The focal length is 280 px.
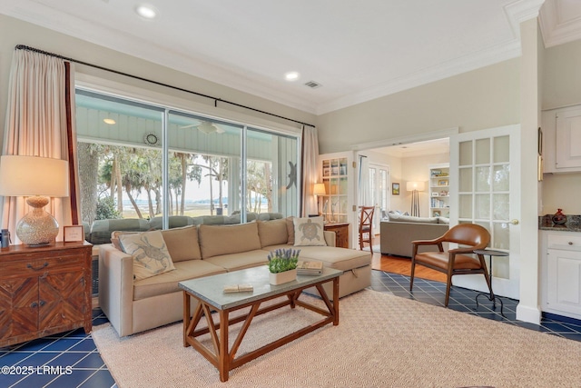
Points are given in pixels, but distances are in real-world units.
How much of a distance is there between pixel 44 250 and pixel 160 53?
8.06 feet

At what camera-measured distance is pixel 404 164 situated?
31.2 ft

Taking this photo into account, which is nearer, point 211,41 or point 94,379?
point 94,379

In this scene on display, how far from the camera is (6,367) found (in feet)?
6.08

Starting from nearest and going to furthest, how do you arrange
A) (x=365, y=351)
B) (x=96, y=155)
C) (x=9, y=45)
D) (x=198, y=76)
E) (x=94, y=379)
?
(x=94, y=379) → (x=365, y=351) → (x=9, y=45) → (x=96, y=155) → (x=198, y=76)

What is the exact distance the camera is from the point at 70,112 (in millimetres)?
2775

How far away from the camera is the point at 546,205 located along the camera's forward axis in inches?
119

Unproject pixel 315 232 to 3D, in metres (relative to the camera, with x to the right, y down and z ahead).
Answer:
(0.35, 0.53, 3.93)

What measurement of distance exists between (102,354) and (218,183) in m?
2.65

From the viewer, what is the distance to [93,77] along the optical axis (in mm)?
2932

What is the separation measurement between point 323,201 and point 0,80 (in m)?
4.47

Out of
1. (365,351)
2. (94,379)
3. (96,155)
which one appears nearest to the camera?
(94,379)

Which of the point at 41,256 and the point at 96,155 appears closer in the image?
the point at 41,256

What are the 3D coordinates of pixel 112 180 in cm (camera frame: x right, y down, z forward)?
(-208, -16, 327)

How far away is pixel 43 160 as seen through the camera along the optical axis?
2.26 meters

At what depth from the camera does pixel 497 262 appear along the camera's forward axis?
3.36m

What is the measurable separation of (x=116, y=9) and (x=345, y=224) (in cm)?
403

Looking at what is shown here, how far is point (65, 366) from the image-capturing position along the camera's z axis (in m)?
1.88

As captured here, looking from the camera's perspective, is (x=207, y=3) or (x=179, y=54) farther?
(x=179, y=54)

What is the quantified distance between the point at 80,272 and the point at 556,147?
463 cm

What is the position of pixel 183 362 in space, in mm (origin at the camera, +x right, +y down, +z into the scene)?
(-735, 1158, 1937)

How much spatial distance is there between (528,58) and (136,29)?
3839mm

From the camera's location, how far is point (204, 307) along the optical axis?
195 centimetres
